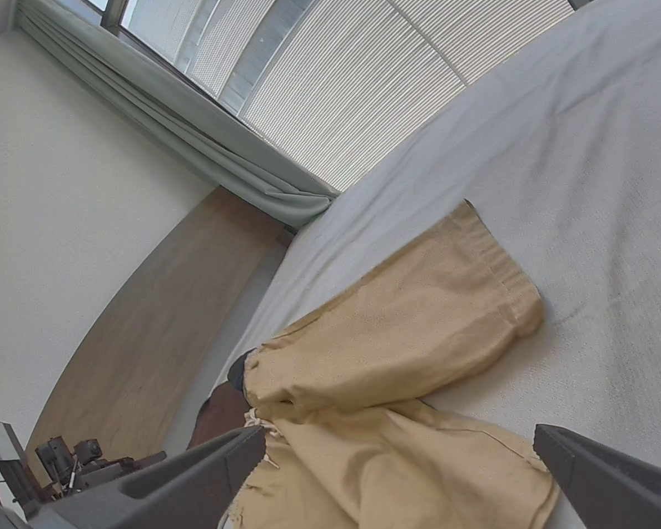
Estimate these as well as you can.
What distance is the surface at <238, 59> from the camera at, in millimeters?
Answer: 1155 millimeters.
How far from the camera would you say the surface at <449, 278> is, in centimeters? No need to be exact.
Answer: 28 centimeters.
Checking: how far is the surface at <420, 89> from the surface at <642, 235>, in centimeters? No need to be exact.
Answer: 112 centimeters.
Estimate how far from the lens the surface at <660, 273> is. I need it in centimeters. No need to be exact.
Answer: 10 centimeters.
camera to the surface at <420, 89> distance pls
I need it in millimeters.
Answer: 1012 millimeters.
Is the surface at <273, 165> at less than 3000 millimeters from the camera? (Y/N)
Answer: Y.
